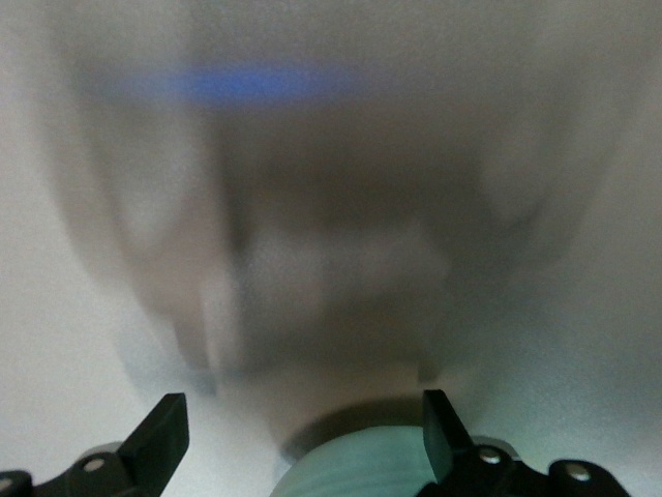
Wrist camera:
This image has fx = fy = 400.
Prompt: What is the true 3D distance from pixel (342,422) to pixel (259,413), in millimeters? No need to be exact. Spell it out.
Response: forty millimetres

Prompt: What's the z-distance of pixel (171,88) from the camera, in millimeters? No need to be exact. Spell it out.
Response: ninety-seven millimetres

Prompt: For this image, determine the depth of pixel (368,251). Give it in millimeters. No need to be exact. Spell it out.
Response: one hundred thirty millimetres

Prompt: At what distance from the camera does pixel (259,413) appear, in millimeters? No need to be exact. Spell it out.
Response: one hundred seventy-nine millimetres

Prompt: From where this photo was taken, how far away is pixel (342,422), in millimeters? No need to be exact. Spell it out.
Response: one hundred eighty-eight millimetres

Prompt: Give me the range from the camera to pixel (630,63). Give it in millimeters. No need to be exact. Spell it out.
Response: one hundred one millimetres

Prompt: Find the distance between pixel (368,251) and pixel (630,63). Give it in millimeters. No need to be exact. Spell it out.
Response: eighty-five millimetres

